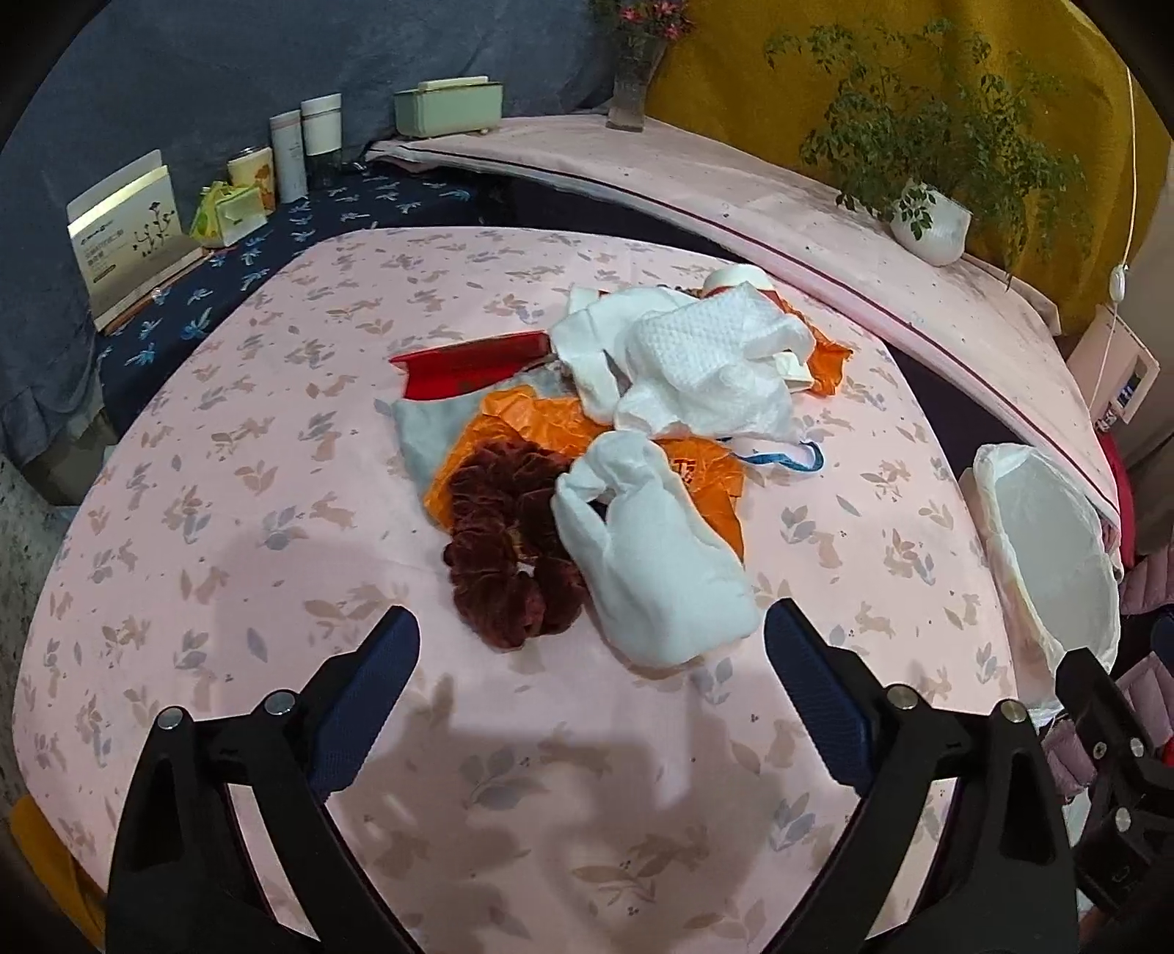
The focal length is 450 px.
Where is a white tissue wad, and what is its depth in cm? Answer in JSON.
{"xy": [670, 588], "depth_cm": 15.9}
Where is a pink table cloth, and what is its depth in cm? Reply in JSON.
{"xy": [548, 796], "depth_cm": 14.1}
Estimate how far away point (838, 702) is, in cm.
7.1
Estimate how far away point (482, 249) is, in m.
0.406
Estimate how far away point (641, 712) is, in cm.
16.6
